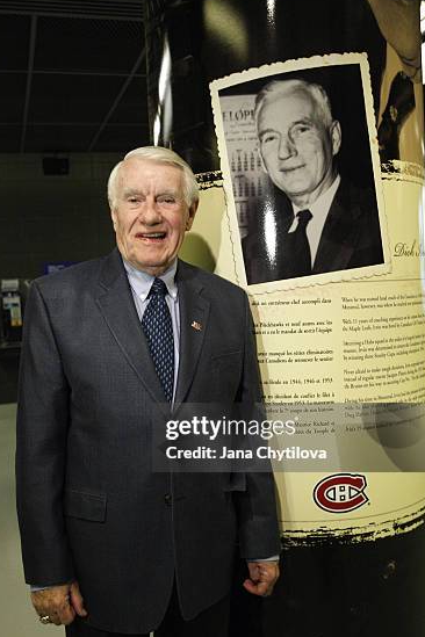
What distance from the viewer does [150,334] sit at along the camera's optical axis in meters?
1.32

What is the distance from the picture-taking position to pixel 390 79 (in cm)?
156

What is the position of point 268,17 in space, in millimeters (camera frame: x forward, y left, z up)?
(1490, -141, 756)

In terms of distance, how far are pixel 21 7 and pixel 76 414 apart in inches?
120

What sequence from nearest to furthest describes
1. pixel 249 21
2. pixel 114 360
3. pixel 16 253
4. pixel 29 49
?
pixel 114 360 → pixel 249 21 → pixel 29 49 → pixel 16 253

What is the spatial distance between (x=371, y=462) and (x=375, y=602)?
39 centimetres

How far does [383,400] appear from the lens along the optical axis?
1.58 meters

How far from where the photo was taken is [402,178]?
158cm

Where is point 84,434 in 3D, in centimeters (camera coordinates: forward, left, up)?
(130, 28, -26)

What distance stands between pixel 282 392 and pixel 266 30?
0.92 m

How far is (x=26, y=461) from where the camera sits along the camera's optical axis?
128 cm

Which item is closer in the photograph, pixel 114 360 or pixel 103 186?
pixel 114 360

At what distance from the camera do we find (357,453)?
5.15ft

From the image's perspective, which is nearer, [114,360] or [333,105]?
[114,360]

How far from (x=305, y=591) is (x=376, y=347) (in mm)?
673

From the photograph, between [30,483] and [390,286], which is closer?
[30,483]

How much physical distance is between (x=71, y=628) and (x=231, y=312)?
32.8 inches

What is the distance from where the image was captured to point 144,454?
4.20 ft

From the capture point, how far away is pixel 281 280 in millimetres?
1536

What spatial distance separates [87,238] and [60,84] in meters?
3.40

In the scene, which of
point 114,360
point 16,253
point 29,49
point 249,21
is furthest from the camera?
point 16,253

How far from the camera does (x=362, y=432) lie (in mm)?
1569

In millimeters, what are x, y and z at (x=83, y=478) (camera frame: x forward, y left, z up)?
(1304, 286, -354)
